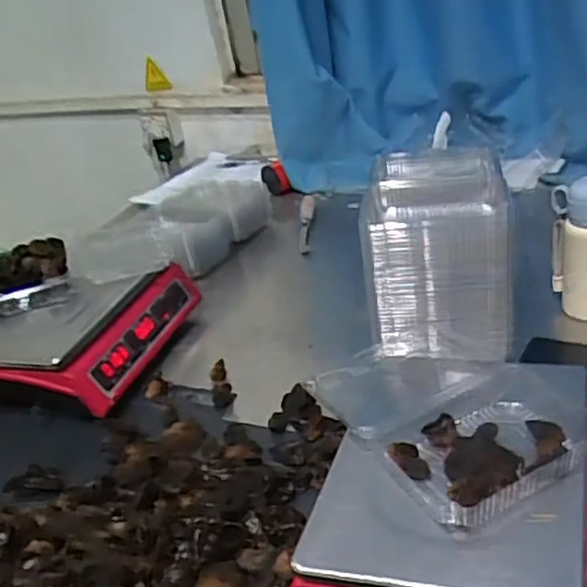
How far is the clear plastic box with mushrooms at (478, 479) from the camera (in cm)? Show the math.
Edge pixels: (423, 505), (559, 422)
Actual size ≈ 13.8 cm
Size in pixels = √((559 − 423)² + (505 − 422)²) = 159 px
Focal length ≈ 680 px
Distance from the camera = focal length × actual size / size in pixels = 680 × 13.8 / 159 = 59.0 cm
